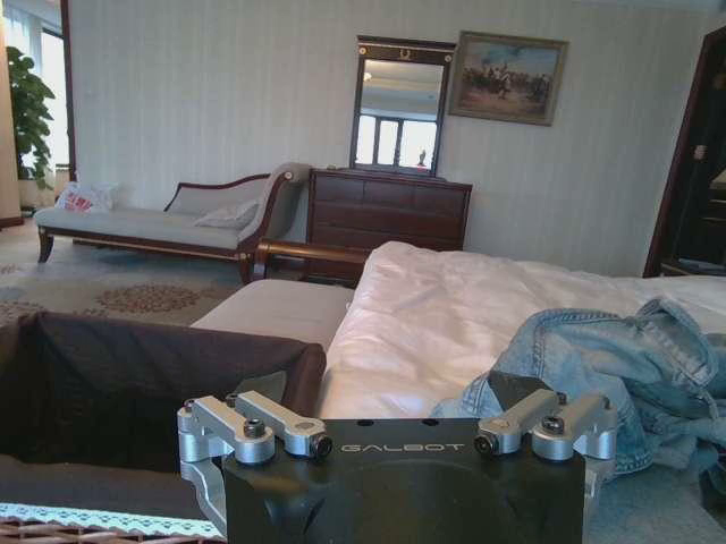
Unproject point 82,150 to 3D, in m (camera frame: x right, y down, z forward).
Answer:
(-2.418, -1.082, 3.776)

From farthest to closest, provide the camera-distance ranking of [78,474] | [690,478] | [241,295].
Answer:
1. [241,295]
2. [690,478]
3. [78,474]

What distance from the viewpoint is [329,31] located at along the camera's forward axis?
3441 millimetres

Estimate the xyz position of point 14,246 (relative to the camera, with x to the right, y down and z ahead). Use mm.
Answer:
(-2846, -247, 3581)

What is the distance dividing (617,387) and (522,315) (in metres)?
0.613

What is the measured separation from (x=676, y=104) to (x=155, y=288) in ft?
13.261

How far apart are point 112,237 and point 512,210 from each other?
305.0cm

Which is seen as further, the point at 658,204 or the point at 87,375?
the point at 658,204

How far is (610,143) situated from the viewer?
349.3 centimetres

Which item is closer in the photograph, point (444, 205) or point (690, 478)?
point (690, 478)

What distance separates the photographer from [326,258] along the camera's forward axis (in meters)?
1.827

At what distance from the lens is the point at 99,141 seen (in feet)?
12.305

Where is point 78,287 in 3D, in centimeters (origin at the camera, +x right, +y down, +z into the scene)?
(-182.1, 6.6, 281.3)

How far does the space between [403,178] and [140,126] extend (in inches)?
89.80

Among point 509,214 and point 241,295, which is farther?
point 509,214

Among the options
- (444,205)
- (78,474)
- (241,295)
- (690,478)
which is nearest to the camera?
(78,474)

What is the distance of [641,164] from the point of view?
138.31 inches

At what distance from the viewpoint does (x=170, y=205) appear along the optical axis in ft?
12.209

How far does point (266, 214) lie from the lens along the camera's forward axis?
3.033 m

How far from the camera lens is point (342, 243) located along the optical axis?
330.4 centimetres

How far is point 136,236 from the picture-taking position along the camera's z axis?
10.316ft

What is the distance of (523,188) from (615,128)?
2.681 feet

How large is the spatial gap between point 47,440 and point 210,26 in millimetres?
3718
